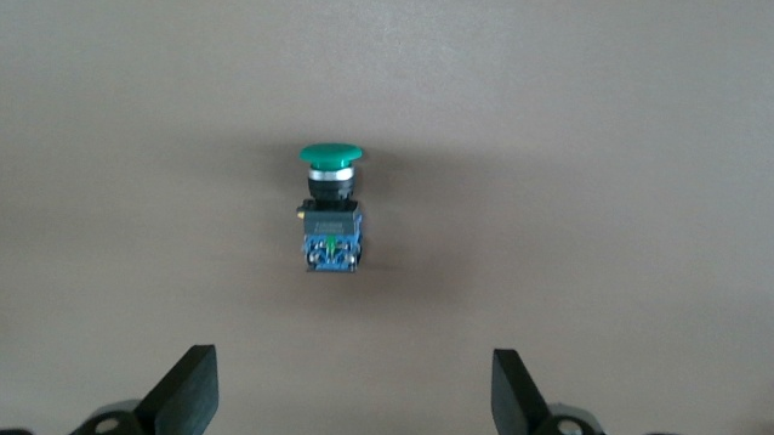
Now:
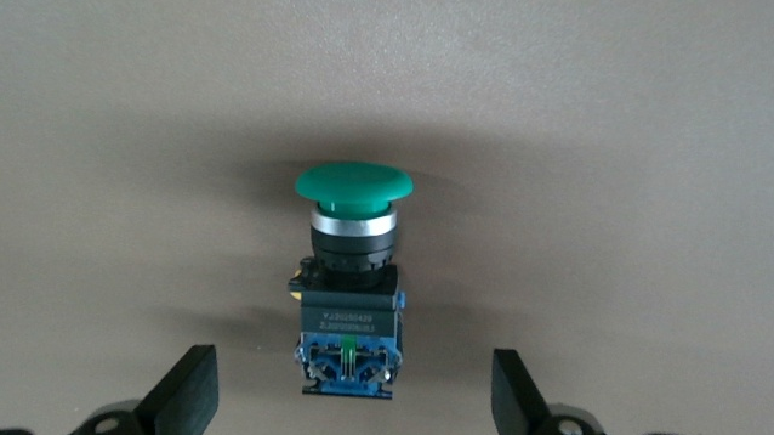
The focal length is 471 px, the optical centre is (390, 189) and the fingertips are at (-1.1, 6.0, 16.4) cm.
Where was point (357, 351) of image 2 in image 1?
[335, 245]
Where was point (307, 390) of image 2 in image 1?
[308, 270]
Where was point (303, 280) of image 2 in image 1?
[305, 207]
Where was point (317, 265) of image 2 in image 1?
[312, 201]
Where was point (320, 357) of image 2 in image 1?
[315, 250]
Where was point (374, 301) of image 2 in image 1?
[343, 216]
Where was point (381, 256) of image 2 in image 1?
[346, 192]
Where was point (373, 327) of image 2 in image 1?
[343, 230]
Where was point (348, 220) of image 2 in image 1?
[327, 171]
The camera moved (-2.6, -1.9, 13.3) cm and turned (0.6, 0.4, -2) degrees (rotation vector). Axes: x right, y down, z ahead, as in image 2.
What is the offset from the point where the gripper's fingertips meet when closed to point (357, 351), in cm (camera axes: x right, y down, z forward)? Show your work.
Match in image 1: (335, 245)
Lens distortion: small
Corrected for the turn = (335, 245) rotated by (-0.6, -0.4, 2) degrees = (330, 248)
Shift in y = 248 - 351 = -103 px
Pixels from centre = 248 - 189 = 59 px
Depth = (focal length × move down - pixels from centre × move ahead) / shift = (471 × (-1.9) - 59 × 13.3) / (-103) = (-894.9 - 784.7) / (-103) = -1679.6 / (-103) = 16.3 cm
Right of the camera = (x - centre x) × depth / focal length = (357 - 390) × 16.3 / 471 = -1.1 cm
Down from the camera = (y - centre y) × depth / focal length = (351 - 189) × 16.3 / 471 = 5.6 cm
Offset = (right, down, depth) - fingertips = (-1.1, 5.6, 16.3) - (-1.1, 6.0, 16.4) = (0.0, -0.4, -0.1) cm
If I closed now, would that point be between the fingertips? yes
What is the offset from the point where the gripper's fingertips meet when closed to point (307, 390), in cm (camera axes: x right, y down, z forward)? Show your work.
Match in image 1: (308, 270)
Lens distortion: small
Corrected for the turn = (308, 270) rotated by (-0.6, -0.4, 2) degrees = (302, 272)
Shift in y = 272 - 390 = -118 px
Pixels from centre = 272 - 189 = 83 px
Depth = (focal length × move down - pixels from centre × move ahead) / shift = (471 × (-1.9) - 83 × 13.3) / (-118) = (-894.9 - 1103.9) / (-118) = -1998.8 / (-118) = 16.9 cm
Right of the camera = (x - centre x) × depth / focal length = (307 - 390) × 16.9 / 471 = -3.0 cm
Down from the camera = (y - centre y) × depth / focal length = (390 - 189) × 16.9 / 471 = 7.2 cm
Offset = (right, down, depth) - fingertips = (-3.0, 7.2, 16.9) - (-1.1, 6.0, 16.4) = (-1.9, 1.2, 0.5) cm
If I closed now, would that point be between the fingertips? maybe
